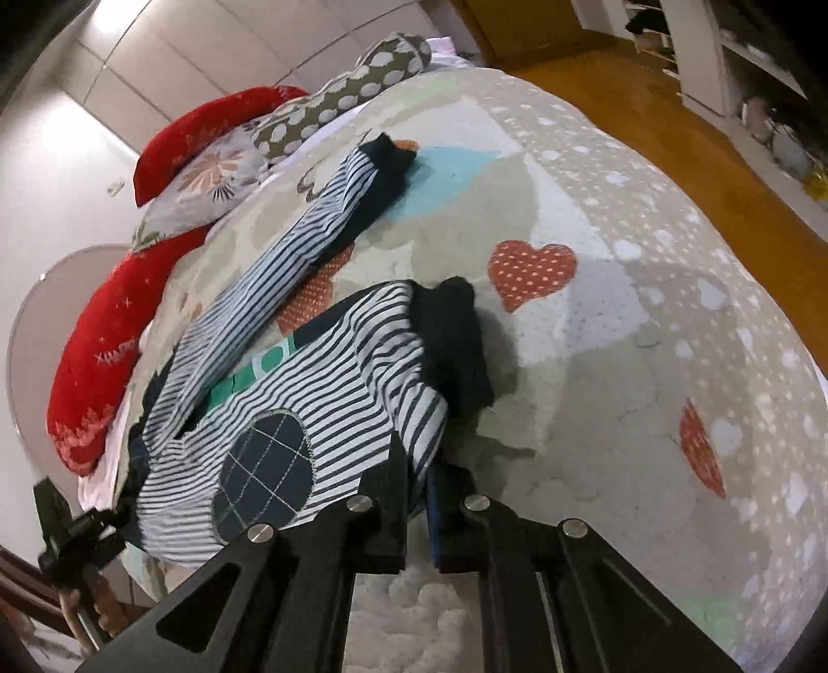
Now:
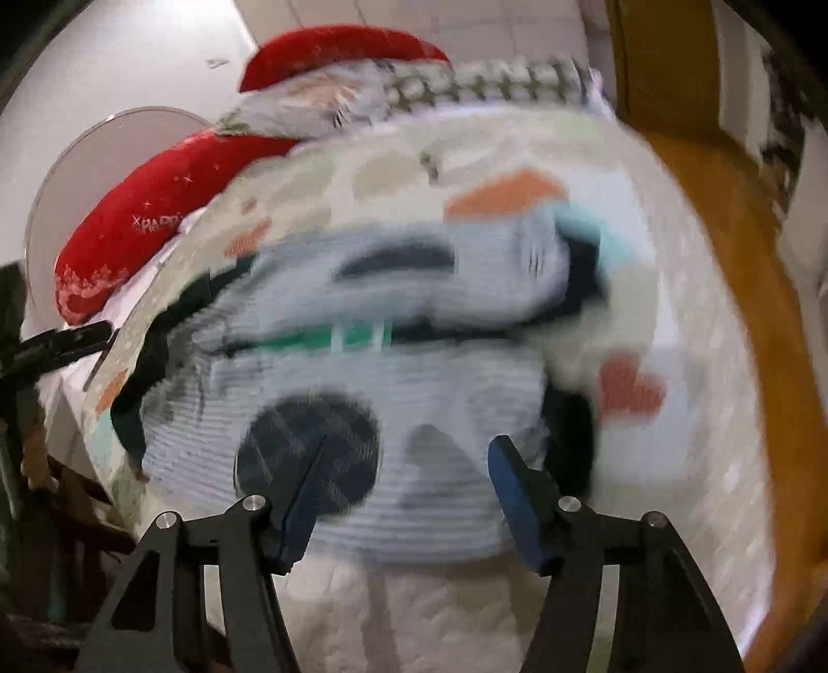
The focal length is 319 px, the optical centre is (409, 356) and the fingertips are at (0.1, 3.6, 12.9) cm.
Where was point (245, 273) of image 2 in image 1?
[177, 352]
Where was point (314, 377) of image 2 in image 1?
[249, 408]
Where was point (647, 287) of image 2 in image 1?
[517, 171]
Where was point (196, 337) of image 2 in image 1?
[162, 427]
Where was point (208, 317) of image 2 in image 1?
[165, 404]
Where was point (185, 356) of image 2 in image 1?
[160, 447]
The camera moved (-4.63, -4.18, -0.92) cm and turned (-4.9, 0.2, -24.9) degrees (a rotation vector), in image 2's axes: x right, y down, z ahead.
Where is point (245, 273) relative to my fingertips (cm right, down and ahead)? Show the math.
Same point in image 1: (177, 352)
Lens distortion: too large to triangulate
Estimated depth ≈ 28.7 cm
Right of the camera ≈ -16.8 cm
Down from the camera ≈ -8.5 cm
From the fingertips = (right, down, depth) − fingertips = (-16.8, -8.5, 28.7) − (0.1, 3.6, 12.9) = (-16.9, -12.1, 15.8) cm
Would the fingertips close on that exact spot? no
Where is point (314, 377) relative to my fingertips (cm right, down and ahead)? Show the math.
Same point in image 1: (249, 408)
Lens distortion: too large to triangulate
Estimated depth ≈ 19.8 cm
Right of the camera = (x − centre x) × depth / focal length = (314 − 409) × 19.8 / 319 = -5.9 cm
Down from the camera = (y − centre y) × depth / focal length = (377 − 356) × 19.8 / 319 = 1.3 cm
From the fingertips = (right, down, depth) − fingertips = (-5.9, 1.3, 19.8) − (0.1, 3.6, 12.9) = (-6.0, -2.3, 6.9) cm
Would the fingertips close on that exact spot? no
